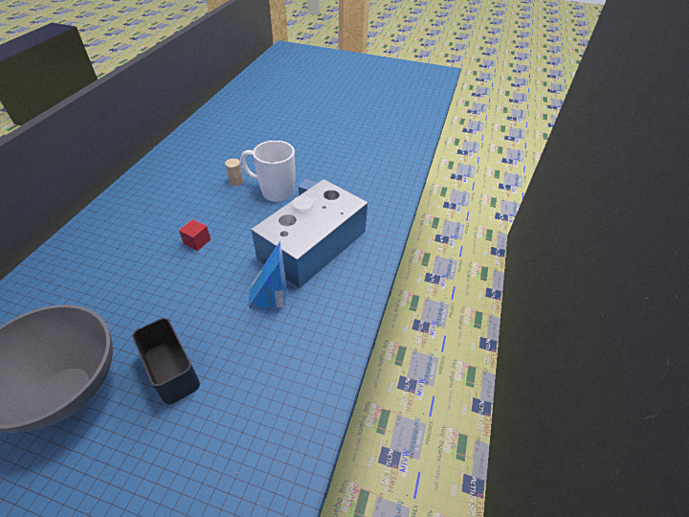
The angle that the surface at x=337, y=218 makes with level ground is 2°.
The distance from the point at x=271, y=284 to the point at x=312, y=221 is 14.6 centimetres.
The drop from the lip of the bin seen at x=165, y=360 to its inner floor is 5.5 centimetres.
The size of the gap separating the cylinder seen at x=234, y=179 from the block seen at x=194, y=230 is 15.8 centimetres.
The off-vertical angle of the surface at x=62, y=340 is 39°.
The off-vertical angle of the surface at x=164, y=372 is 90°.
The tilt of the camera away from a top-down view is 43°.
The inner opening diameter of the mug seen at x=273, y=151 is 7.7 centimetres.
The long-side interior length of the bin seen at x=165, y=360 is 10.1 centimetres.
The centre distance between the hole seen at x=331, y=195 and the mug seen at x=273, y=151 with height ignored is 15.8 centimetres.
